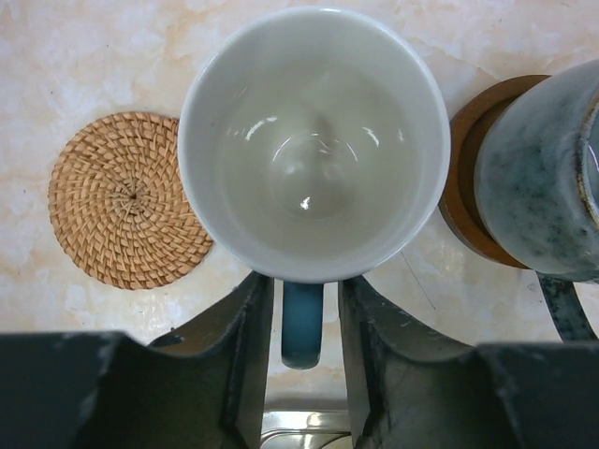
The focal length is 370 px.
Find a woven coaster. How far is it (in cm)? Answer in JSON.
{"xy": [124, 220], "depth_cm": 21.8}
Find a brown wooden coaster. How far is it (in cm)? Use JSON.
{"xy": [471, 123], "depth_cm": 20.4}
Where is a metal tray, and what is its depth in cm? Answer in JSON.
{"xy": [285, 429], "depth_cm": 21.3}
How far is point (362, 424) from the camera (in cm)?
8.5
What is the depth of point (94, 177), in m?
0.219
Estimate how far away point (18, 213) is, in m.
0.226
